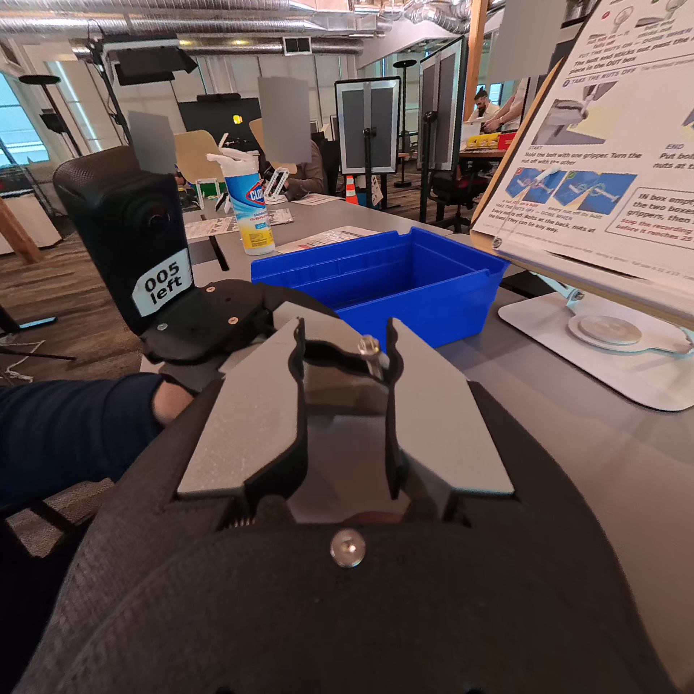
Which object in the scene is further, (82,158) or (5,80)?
(5,80)

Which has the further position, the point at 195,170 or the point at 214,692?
the point at 195,170

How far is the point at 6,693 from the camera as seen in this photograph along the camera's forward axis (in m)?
0.224

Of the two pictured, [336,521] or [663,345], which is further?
[663,345]

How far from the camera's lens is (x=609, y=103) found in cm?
28.1

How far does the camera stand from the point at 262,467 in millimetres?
67

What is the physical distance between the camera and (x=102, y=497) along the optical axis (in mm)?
1076

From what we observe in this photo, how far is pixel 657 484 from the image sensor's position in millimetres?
226

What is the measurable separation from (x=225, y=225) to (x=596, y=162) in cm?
116.8

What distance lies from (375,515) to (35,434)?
0.302 m

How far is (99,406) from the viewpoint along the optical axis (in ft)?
0.858

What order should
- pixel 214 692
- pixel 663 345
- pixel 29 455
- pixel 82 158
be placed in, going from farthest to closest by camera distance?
pixel 663 345 → pixel 29 455 → pixel 82 158 → pixel 214 692

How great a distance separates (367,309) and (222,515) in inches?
10.00

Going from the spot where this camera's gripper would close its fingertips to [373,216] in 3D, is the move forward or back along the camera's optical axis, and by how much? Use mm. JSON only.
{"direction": "forward", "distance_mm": 877}

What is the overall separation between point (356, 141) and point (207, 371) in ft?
4.570

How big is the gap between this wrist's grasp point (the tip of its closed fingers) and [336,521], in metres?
0.167

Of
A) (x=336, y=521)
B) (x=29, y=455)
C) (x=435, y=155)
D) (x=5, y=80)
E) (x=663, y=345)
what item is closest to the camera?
(x=336, y=521)

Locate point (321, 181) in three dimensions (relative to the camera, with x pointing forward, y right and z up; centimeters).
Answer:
(179.3, -15.7, 101.9)

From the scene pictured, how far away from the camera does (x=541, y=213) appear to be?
0.318 m

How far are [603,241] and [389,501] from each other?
0.301 meters

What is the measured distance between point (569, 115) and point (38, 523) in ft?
5.777

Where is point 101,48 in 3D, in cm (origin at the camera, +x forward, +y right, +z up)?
(108.2, -91.1, 110.9)

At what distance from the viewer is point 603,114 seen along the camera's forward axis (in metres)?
0.284

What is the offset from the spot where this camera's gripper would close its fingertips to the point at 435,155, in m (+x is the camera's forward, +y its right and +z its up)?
(0.857, 0.306, 0.651)

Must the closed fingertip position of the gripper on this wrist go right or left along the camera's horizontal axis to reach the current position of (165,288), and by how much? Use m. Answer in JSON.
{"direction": "left", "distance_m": 0.107}

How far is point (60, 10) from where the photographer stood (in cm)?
399.5

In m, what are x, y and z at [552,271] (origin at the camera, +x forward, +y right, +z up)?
(0.295, 0.208, 0.076)
